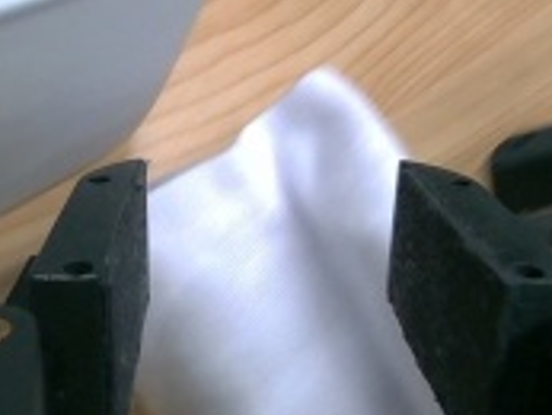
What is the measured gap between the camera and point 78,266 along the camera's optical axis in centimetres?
7.8

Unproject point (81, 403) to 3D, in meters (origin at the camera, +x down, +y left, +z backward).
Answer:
(0.023, 0.023, -0.079)

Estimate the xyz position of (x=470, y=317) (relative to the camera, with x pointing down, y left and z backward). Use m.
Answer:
(0.013, -0.023, -0.086)

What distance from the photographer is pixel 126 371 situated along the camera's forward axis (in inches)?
3.45

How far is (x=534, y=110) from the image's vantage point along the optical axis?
0.375 metres

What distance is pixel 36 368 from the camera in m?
0.065

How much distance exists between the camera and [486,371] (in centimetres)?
8.2

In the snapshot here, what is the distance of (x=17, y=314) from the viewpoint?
0.073 m

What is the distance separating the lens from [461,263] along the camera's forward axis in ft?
0.290

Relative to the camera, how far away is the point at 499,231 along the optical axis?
0.089 m
